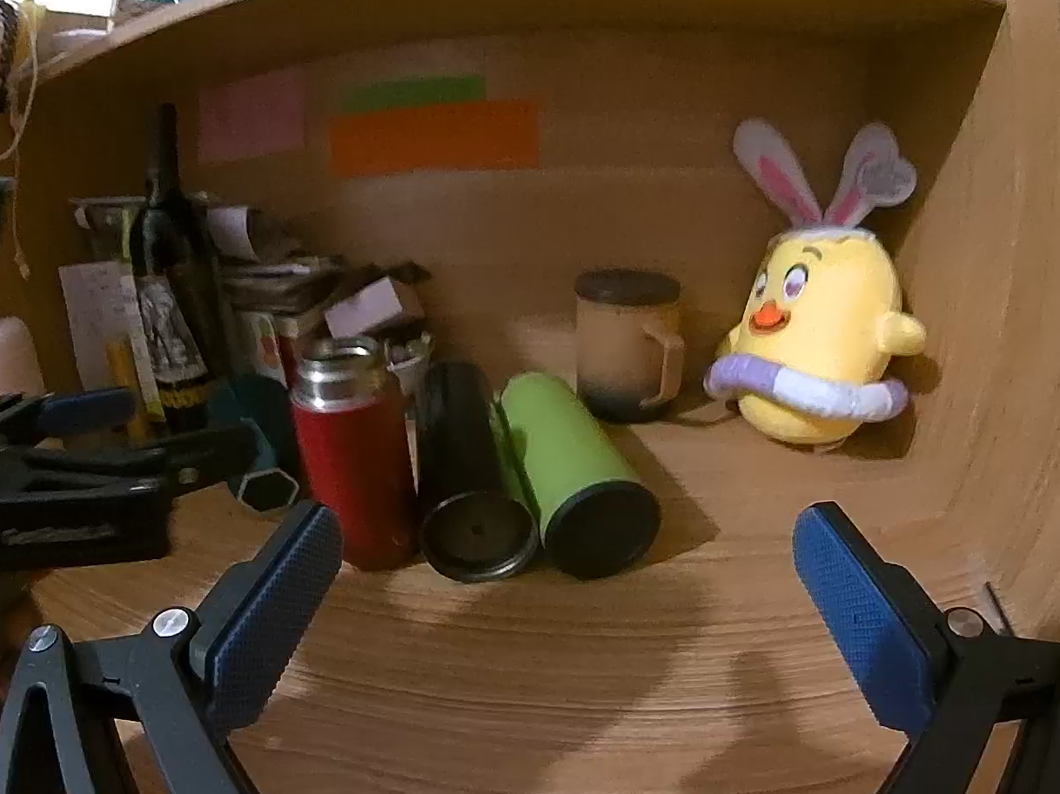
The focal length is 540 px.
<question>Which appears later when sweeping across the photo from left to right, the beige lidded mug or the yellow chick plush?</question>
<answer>The yellow chick plush.</answer>
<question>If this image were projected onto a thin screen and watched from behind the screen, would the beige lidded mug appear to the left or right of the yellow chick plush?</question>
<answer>Right.</answer>
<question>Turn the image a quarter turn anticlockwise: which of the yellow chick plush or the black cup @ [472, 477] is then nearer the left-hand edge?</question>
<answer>The yellow chick plush.</answer>
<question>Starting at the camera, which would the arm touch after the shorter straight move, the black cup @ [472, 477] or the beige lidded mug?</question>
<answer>The black cup.</answer>
